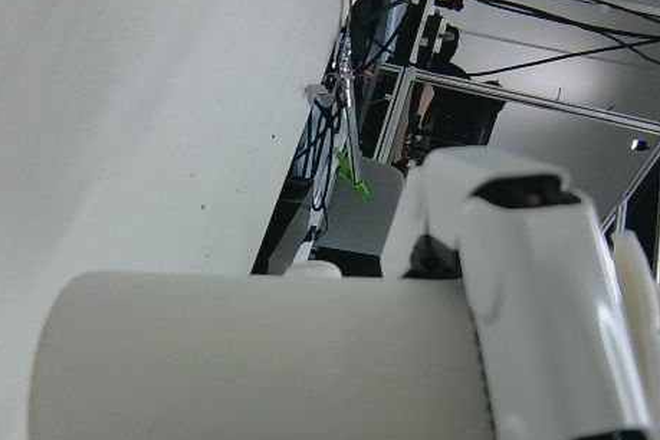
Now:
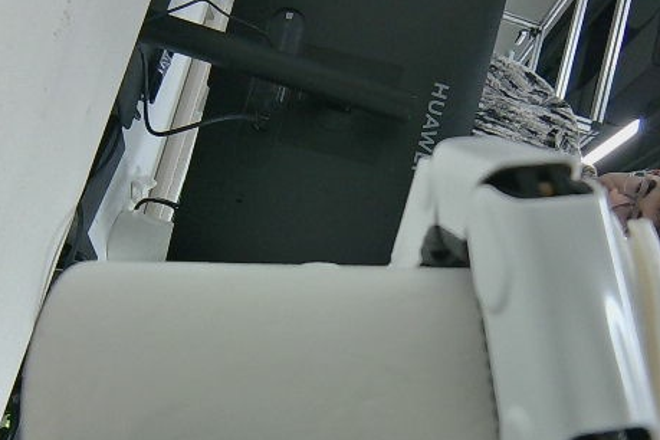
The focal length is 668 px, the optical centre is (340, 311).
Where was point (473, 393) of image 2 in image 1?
moved
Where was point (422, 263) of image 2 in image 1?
moved
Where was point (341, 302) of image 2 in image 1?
moved
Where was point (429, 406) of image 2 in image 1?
moved
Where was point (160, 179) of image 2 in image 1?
out of view
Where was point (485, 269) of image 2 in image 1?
moved
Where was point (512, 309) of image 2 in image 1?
moved
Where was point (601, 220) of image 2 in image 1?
moved
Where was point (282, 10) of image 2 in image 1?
hidden
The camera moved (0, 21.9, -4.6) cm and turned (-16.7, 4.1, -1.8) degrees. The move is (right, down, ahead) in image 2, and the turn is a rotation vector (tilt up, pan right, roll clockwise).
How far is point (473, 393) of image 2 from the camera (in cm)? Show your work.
Same point in image 1: it moved, so can't triangulate
Depth by eye ≈ 10.6 cm
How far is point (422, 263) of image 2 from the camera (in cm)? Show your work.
Same point in image 1: it moved, so can't triangulate
Depth by eye ≈ 12.8 cm
